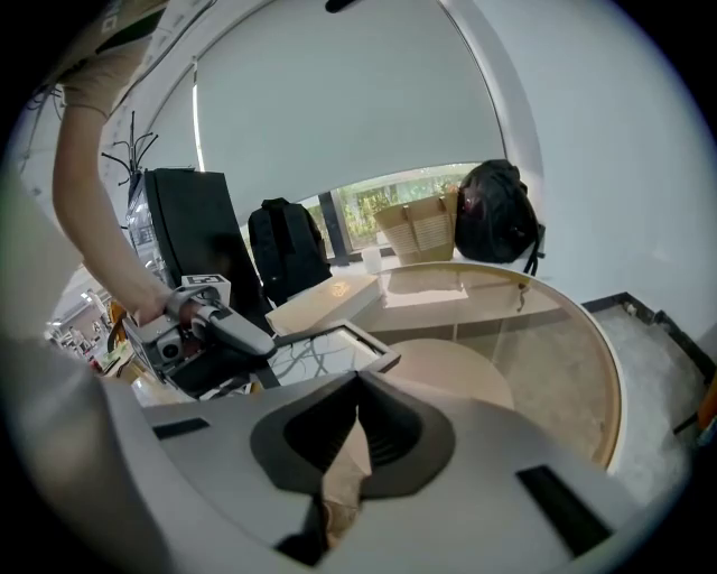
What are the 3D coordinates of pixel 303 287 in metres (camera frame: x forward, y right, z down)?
(0.697, -0.244, 0.007)

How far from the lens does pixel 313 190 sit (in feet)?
2.350

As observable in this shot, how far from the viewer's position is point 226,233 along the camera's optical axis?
23.53 inches

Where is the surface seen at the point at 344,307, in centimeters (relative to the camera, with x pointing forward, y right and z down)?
(30.0, -2.9, 3.9)

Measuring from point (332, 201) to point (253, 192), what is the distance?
18.21 inches

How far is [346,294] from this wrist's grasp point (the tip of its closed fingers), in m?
0.219

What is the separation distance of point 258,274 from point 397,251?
65.3 centimetres

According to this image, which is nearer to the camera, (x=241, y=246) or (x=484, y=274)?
(x=484, y=274)

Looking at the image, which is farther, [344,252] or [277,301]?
[344,252]

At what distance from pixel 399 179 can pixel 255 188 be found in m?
0.774

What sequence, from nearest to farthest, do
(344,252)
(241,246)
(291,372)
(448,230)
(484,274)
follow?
(291,372)
(484,274)
(448,230)
(241,246)
(344,252)

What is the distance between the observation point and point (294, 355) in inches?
7.07

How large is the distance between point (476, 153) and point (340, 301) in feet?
2.629

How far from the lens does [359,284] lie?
34.9cm

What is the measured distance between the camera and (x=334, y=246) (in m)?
0.868

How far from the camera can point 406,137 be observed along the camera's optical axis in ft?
1.797

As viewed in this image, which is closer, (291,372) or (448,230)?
(291,372)

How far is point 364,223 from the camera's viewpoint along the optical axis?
93.3cm

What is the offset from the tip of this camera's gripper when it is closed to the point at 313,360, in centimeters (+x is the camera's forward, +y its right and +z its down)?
(7.4, -4.7, 3.2)

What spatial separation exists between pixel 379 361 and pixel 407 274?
1.119ft

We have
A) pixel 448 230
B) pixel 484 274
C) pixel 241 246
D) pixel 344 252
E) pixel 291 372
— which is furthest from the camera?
pixel 344 252

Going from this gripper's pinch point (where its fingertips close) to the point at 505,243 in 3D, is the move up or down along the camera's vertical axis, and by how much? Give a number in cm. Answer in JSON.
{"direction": "up", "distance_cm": 18.9}

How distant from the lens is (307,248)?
1.888 feet

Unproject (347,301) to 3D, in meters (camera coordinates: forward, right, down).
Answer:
(0.303, -0.023, 0.027)

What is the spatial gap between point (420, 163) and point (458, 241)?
1.173 ft

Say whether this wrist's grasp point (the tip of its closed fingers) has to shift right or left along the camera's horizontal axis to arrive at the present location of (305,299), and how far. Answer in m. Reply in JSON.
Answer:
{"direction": "left", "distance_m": 0.108}

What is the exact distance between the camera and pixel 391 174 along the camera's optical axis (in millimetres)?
631
